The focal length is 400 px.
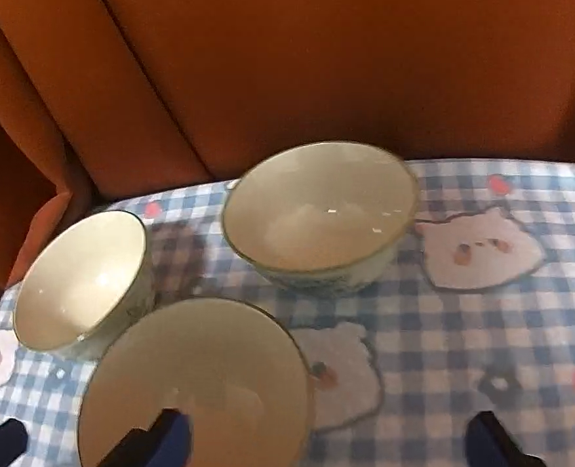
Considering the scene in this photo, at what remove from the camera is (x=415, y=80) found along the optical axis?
1.011 feet

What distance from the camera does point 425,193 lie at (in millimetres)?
337

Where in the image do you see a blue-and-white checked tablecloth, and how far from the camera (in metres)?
(559, 317), 0.226 metres

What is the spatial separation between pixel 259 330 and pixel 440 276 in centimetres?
14.7

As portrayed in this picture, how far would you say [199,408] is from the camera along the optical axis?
0.208m

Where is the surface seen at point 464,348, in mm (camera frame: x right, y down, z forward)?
(112, 70, 230)

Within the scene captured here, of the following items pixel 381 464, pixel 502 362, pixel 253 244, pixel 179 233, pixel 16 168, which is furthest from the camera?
pixel 16 168

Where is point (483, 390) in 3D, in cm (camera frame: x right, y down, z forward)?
(11.7, 9.1, 20.7)

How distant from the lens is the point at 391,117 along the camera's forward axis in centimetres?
34.1

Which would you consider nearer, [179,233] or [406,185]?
[406,185]

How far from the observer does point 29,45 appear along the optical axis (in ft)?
0.870

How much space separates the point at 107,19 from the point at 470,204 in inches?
13.34

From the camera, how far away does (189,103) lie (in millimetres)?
347

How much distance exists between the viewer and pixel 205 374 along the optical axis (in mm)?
210

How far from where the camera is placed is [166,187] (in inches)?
16.68

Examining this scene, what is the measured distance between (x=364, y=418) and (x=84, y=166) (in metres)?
0.365

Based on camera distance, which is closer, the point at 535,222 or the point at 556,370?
the point at 556,370

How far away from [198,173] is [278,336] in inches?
10.40
